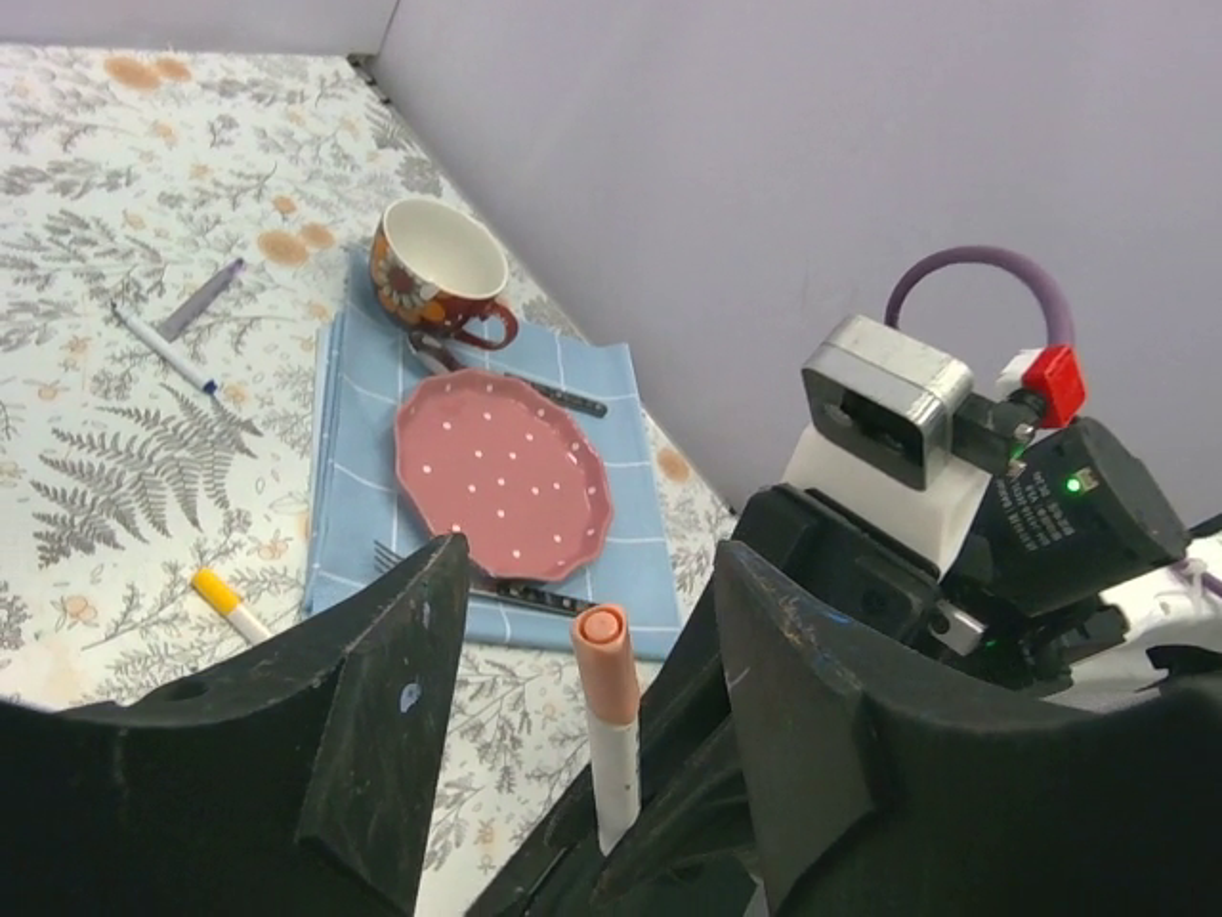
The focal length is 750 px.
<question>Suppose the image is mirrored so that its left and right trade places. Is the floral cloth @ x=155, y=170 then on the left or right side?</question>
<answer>Right.</answer>
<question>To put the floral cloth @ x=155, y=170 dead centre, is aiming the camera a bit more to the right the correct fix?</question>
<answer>No.</answer>
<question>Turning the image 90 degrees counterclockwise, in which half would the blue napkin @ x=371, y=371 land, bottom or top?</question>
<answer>Bottom.</answer>
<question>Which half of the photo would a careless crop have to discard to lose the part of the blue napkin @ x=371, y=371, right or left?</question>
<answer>Left.</answer>
